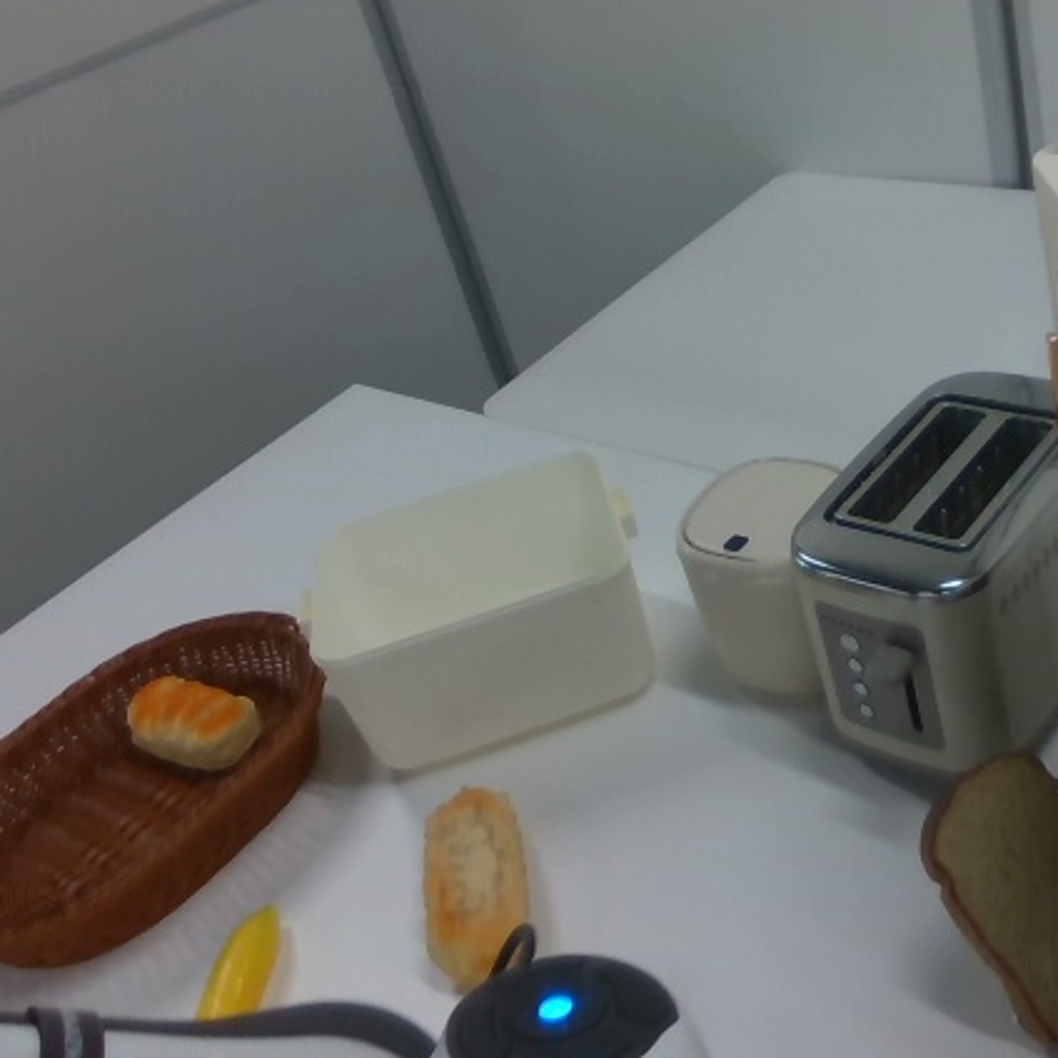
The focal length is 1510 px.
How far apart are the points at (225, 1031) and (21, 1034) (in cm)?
7.1
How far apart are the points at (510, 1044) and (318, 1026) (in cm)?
12.2
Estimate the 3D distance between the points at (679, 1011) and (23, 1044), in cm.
21.4
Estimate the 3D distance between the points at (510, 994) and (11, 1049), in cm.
16.3
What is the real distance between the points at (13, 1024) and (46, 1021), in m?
0.012
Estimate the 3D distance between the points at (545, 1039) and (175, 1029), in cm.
16.5
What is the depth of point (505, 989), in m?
0.486
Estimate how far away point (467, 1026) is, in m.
0.470
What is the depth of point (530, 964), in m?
0.508
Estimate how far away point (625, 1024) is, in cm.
46.5
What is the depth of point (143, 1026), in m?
0.529
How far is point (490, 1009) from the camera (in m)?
0.476
